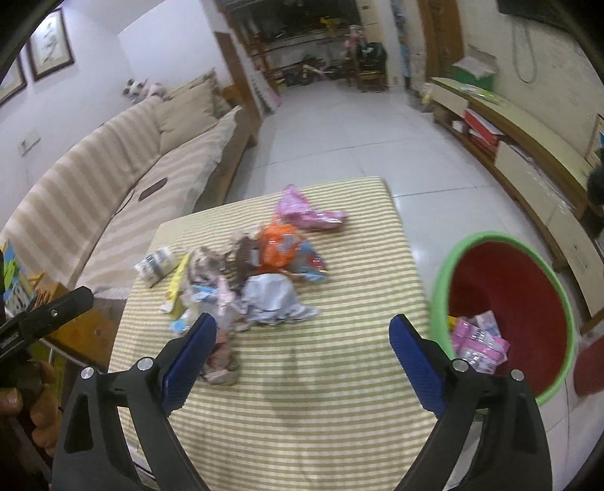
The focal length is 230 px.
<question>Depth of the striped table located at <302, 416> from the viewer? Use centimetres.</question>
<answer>About 20.8 centimetres from the camera.</answer>
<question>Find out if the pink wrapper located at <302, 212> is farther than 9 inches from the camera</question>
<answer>Yes.</answer>
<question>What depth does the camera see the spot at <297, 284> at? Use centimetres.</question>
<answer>31.7 centimetres.</answer>
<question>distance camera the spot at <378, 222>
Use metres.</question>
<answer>That's 0.354 metres.</answer>
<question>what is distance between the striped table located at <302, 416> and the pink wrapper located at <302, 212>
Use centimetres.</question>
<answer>27.8 centimetres or so.</answer>
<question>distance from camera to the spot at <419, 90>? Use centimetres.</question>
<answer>About 161.7 centimetres from the camera.</answer>
